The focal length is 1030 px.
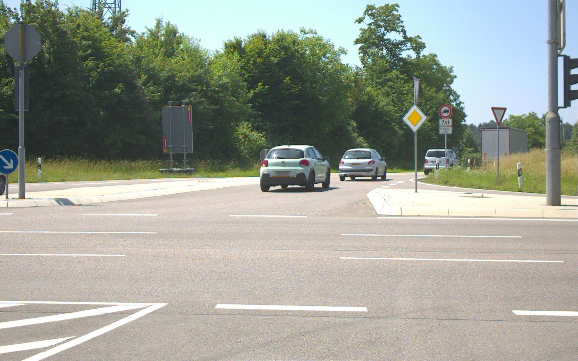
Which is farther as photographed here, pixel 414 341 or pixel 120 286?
pixel 120 286

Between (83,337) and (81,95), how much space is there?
2040 inches

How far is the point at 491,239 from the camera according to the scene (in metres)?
17.3

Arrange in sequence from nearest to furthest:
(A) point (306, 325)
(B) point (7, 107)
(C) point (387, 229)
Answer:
(A) point (306, 325)
(C) point (387, 229)
(B) point (7, 107)

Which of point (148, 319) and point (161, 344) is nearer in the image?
point (161, 344)

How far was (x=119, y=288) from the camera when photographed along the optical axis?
11443 millimetres

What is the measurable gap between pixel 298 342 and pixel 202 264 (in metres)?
5.23

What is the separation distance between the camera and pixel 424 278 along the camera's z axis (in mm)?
12622

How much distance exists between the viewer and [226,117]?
7394cm

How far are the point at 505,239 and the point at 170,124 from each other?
5157cm

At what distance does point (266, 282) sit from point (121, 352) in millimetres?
4062

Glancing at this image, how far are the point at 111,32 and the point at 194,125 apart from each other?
1075 cm

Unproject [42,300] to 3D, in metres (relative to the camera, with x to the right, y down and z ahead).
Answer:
(-2.52, 1.26, 10.63)

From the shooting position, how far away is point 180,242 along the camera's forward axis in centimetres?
1651

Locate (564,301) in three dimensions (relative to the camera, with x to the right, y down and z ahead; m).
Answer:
(2.95, 1.32, 10.97)

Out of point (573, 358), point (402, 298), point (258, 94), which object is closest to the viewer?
point (573, 358)

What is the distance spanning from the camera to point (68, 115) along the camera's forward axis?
194 ft

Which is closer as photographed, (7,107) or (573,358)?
(573,358)

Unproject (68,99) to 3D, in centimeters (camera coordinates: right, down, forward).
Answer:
(-1269, -449, 5984)

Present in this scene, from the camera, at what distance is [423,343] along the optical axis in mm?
8542

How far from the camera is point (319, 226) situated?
19575 mm

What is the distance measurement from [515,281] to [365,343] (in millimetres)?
4505

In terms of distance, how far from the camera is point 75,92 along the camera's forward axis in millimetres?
58867
